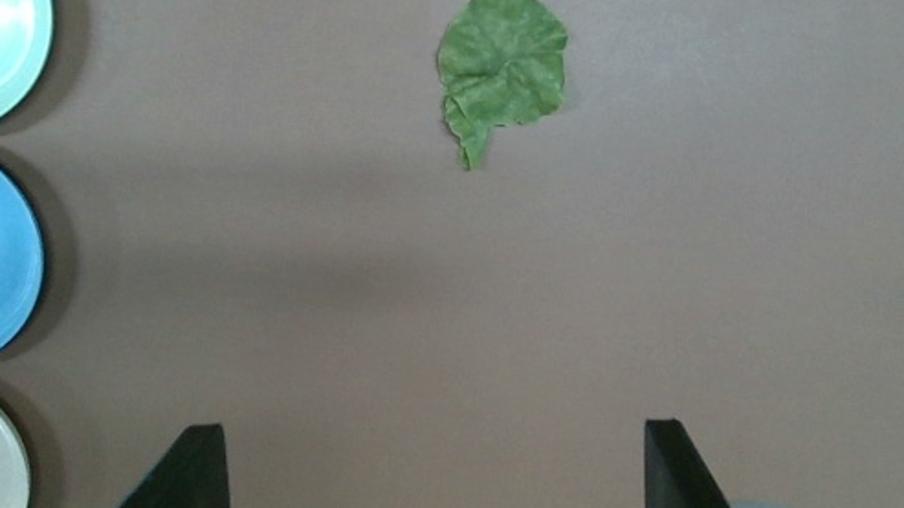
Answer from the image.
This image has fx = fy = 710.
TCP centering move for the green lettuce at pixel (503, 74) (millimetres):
right 30 / up 92
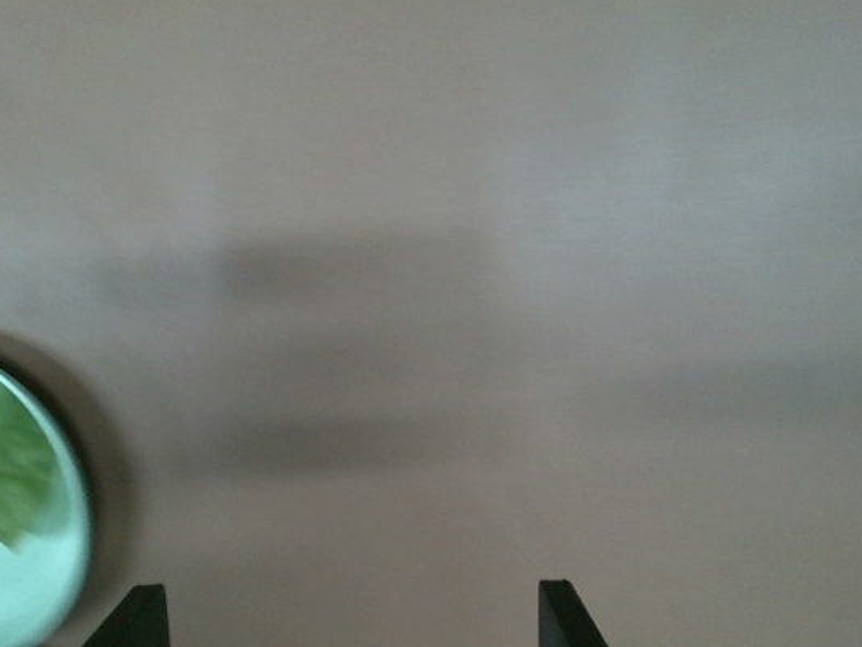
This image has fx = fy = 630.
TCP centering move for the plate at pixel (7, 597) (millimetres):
left 222 / down 107
